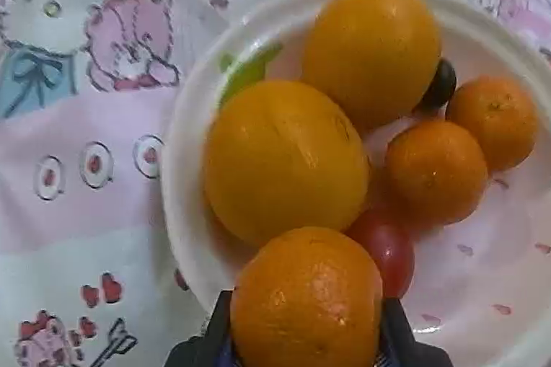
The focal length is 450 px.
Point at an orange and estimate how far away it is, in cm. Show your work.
Position in the image: (306, 298)
Edge pixels: (231, 309), (379, 320)
Apparent size = sqrt((379 - 231)^2 + (320 - 309)^2) = 148 px
Physical size: about 3.5 cm
Distance from the camera = focal length * physical size / apparent size = 450 * 3.5 / 148 = 10.6 cm
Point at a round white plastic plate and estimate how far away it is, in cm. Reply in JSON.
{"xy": [503, 285], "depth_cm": 18.5}
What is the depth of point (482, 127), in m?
0.180
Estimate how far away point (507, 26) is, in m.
0.202
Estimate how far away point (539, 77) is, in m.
0.200
